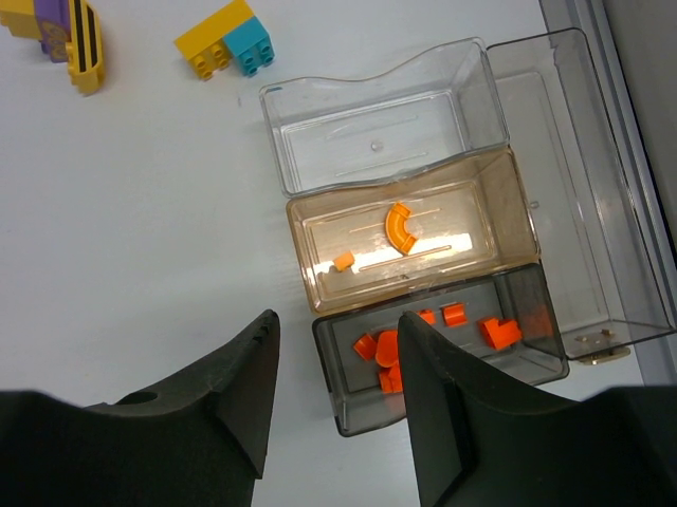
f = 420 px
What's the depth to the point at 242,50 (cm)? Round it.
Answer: 32 cm.
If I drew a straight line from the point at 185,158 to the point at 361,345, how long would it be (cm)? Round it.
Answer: 21 cm.
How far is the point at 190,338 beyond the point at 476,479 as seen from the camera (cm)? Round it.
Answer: 27 cm.
